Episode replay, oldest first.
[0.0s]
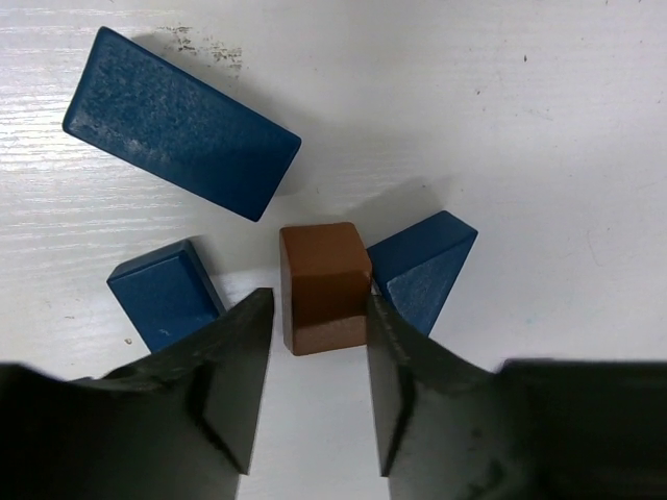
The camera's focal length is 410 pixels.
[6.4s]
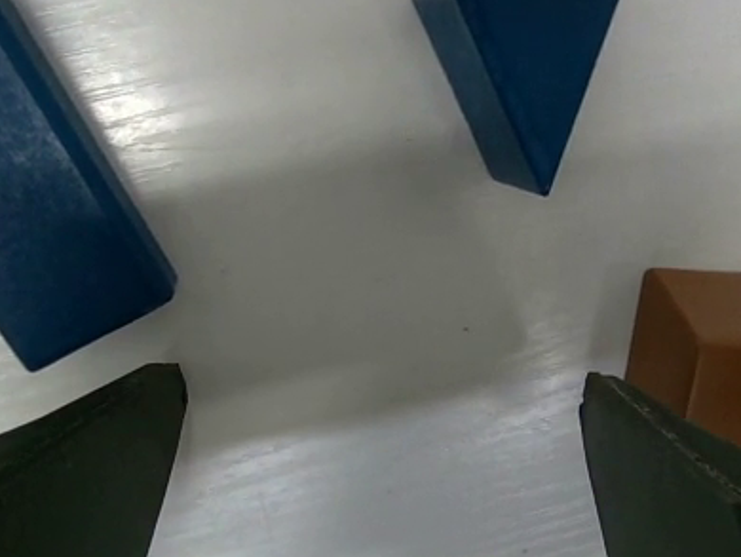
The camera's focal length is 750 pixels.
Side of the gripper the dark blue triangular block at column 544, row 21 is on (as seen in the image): right
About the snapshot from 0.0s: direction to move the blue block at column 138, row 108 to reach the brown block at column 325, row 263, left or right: right
